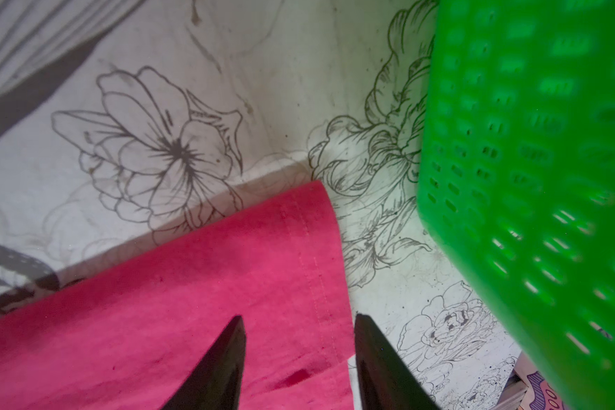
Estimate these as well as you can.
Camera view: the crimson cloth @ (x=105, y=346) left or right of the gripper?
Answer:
left
